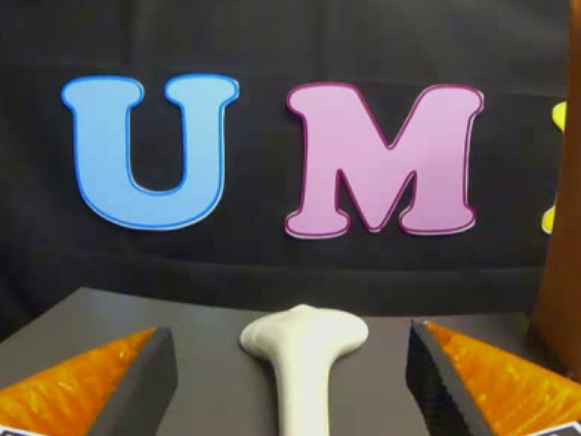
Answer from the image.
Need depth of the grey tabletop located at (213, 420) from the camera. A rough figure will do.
Close to 37 centimetres.

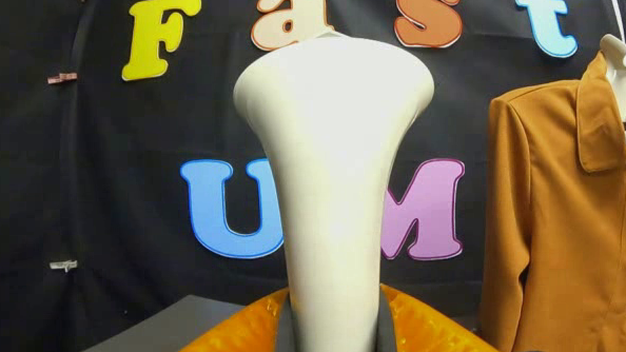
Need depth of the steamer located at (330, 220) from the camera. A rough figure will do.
Close to 12 centimetres.

